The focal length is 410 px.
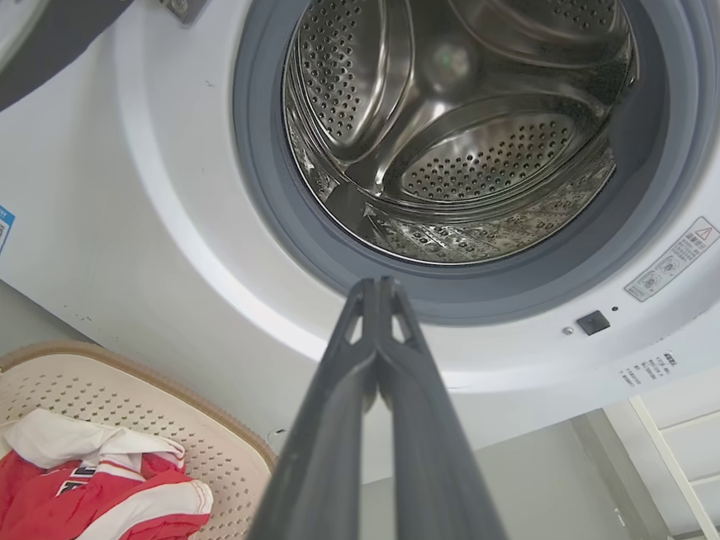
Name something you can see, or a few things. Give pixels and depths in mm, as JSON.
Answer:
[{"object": "clothes", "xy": [91, 509], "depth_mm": 366}, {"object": "basket", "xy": [131, 371], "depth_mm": 393}]

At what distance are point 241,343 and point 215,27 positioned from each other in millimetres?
293

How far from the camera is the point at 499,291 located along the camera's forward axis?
14.92 inches

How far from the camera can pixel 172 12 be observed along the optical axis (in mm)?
279

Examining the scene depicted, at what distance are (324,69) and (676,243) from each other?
549 mm

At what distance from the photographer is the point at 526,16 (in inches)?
21.30

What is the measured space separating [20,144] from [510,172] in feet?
2.113

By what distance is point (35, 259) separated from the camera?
16.87 inches

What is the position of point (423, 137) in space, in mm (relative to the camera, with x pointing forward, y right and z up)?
(669, 104, 219)

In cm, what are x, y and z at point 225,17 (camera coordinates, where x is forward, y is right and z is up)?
(27.5, -9.0, 16.9)

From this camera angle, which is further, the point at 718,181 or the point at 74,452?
the point at 74,452

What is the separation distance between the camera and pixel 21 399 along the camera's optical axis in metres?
0.388

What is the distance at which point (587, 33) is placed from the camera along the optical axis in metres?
0.536

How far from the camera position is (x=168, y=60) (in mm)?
299

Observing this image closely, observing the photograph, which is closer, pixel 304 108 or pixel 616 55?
pixel 616 55

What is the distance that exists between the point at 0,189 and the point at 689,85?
0.553 meters

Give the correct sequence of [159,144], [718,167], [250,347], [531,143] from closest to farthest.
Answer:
[718,167], [159,144], [250,347], [531,143]

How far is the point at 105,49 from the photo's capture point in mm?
284
